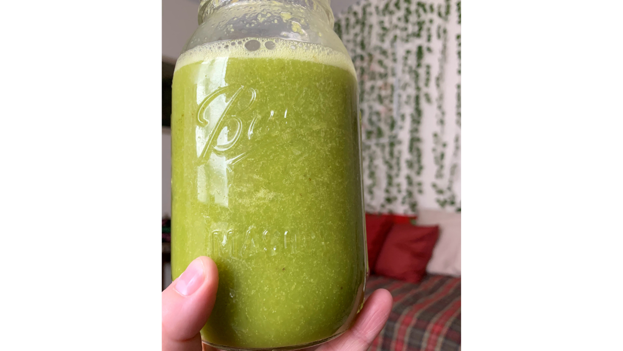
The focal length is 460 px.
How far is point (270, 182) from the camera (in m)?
0.22
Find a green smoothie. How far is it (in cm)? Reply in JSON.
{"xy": [271, 188], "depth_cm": 21.6}
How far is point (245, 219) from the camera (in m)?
0.21
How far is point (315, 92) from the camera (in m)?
0.22
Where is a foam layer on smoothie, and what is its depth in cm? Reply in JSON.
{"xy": [266, 52], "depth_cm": 21.8}
